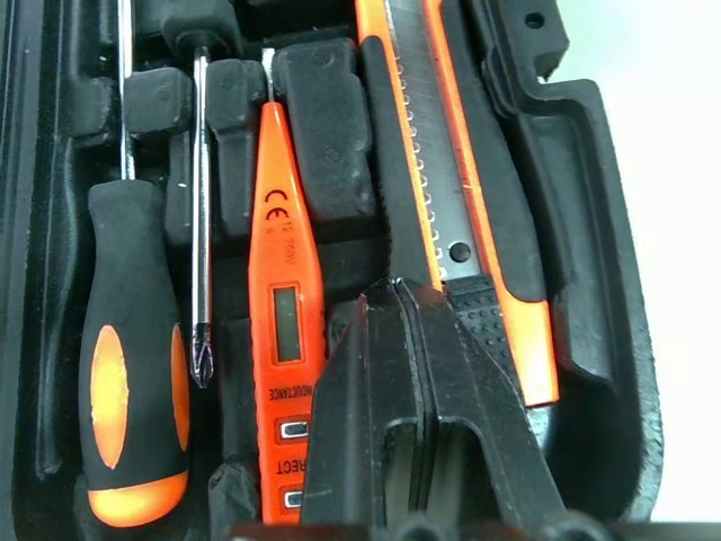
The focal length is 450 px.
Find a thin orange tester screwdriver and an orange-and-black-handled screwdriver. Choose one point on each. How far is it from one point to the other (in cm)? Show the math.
Thin orange tester screwdriver: pixel (287, 306), depth ≈ 10.3 cm
Orange-and-black-handled screwdriver: pixel (128, 382), depth ≈ 10.0 cm
Difference across the image ≈ 3.9 cm
Depth difference = 10.3 - 10.0 = 0.3 cm
Total distance = √(difference across the image² + depth difference²) = √(3.9² + 0.3²) = 3.9 cm
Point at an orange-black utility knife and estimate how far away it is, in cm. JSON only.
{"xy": [452, 170], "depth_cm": 11.2}
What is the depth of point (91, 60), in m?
0.13
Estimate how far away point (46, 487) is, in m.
0.10
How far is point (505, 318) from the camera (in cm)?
10.2
